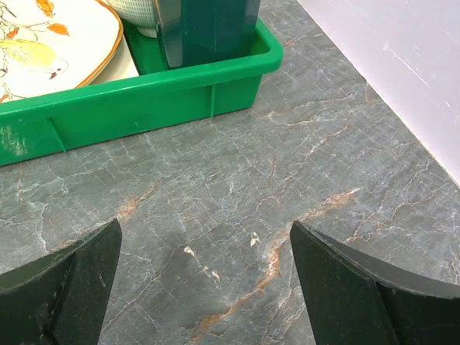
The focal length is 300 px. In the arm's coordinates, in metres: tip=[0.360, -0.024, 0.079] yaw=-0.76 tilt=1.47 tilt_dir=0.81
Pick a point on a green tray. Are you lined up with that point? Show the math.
Green tray: pixel (5, 134)
Going straight down, the gripper lands at: (203, 273)
Offset right in the image: about -0.140 m
Offset up in the image: about 0.082 m
Image right, in the arm's axes = (cos(yaw), sin(yaw)) = (cos(-0.76), sin(-0.76)) = (0.725, -0.689)
Image up, in the arm's axes = (-sin(yaw), cos(yaw)) = (0.689, 0.725)
Move = offset right * image right + offset up * image up = -0.140 * (0.725, -0.689) + 0.082 * (0.689, 0.725) = (-0.045, 0.156) m
Target = tip + move = (0.360, -0.024) + (-0.045, 0.156) = (0.315, 0.132) m
Distance to move = sqrt((-0.045)^2 + 0.156^2) = 0.162 m
Lined up (within 0.02 m)? 0.162 >= 0.02, so no
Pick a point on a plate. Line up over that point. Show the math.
Plate: pixel (30, 48)
Going straight down, the gripper lands at: (203, 273)
Offset right in the image: about -0.167 m
Offset up in the image: about 0.203 m
Image right, in the arm's axes = (cos(yaw), sin(yaw)) = (cos(-0.76), sin(-0.76)) = (0.725, -0.689)
Image up, in the arm's axes = (-sin(yaw), cos(yaw)) = (0.689, 0.725)
Move = offset right * image right + offset up * image up = -0.167 * (0.725, -0.689) + 0.203 * (0.689, 0.725) = (0.019, 0.262) m
Target = tip + move = (0.360, -0.024) + (0.019, 0.262) = (0.379, 0.238) m
Distance to move = sqrt(0.019^2 + 0.262^2) = 0.263 m
Lined up already (within 0.02 m)? 0.263 >= 0.02, so no
